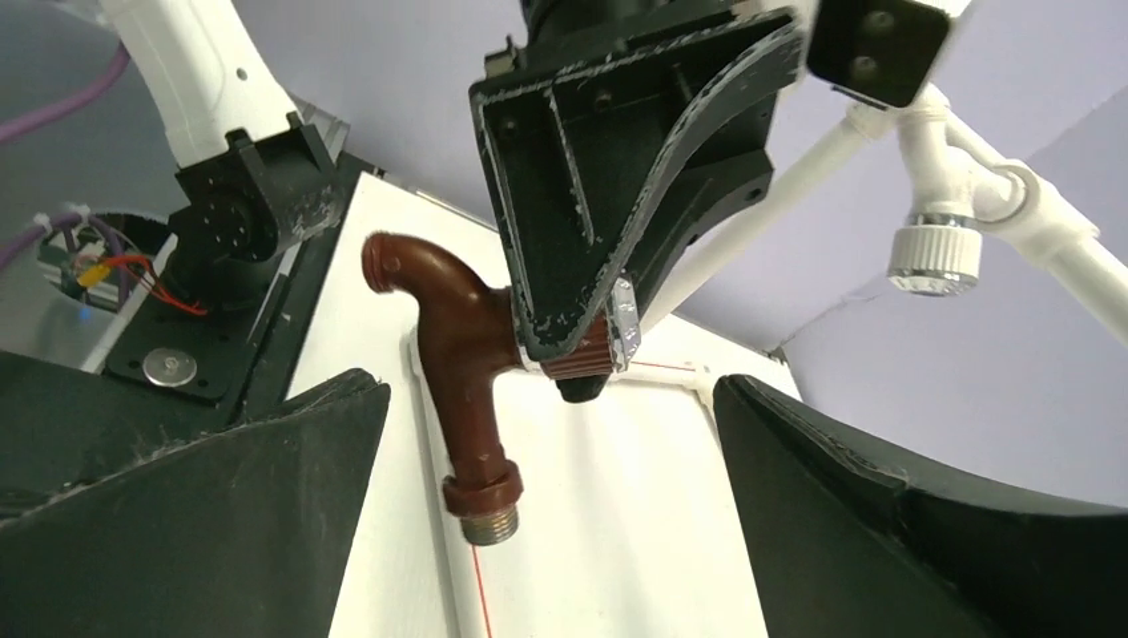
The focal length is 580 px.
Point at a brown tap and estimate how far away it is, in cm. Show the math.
Location: (467, 335)
Edges: (422, 240), (515, 504)
Size in pixels = √((515 − 422)² + (504 − 240)²) = 280 px
Actual size ≈ 9.3 cm
Distance from the camera = focal length × actual size / size in pixels = 580 × 9.3 / 280 = 19.3 cm
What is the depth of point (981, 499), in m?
0.067
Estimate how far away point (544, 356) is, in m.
0.161
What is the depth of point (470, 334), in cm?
17.8
